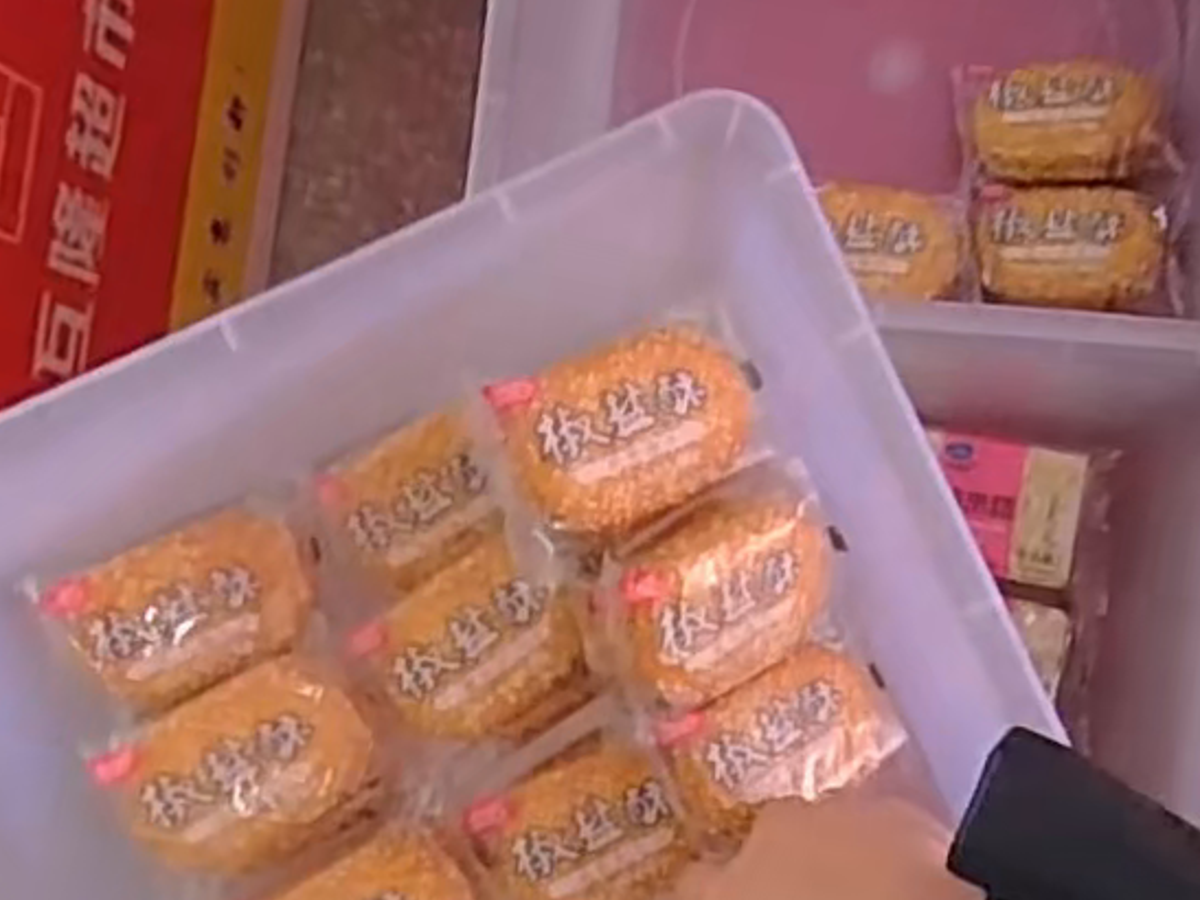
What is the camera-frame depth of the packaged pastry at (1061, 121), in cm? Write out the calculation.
Opposite edges: (958, 125), (1163, 118)
True size across the view ≈ 8.7 cm
Size in the image = √((1163 - 958)² + (125 - 118)²) = 205 px
Focal length ≈ 1360 px
Distance = focal length × true size / size in the image = 1360 × 8.7 / 205 = 57.7 cm
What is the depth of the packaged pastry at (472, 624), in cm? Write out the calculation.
Opposite edges: (398, 715), (569, 594)
True size across the view ≈ 6.9 cm
Size in the image = √((569 - 398)² + (715 - 594)²) = 209 px
Distance = focal length × true size / size in the image = 1360 × 6.9 / 209 = 44.9 cm
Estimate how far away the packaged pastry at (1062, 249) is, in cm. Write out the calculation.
Opposite edges: (972, 252), (1175, 253)
True size across the view ≈ 8.5 cm
Size in the image = √((1175 - 972)² + (253 - 252)²) = 203 px
Distance = focal length × true size / size in the image = 1360 × 8.5 / 203 = 56.9 cm
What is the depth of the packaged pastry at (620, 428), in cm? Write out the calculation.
Opposite edges: (507, 478), (756, 390)
True size across the view ≈ 8.2 cm
Size in the image = √((756 - 507)² + (478 - 390)²) = 264 px
Distance = focal length × true size / size in the image = 1360 × 8.2 / 264 = 42.2 cm
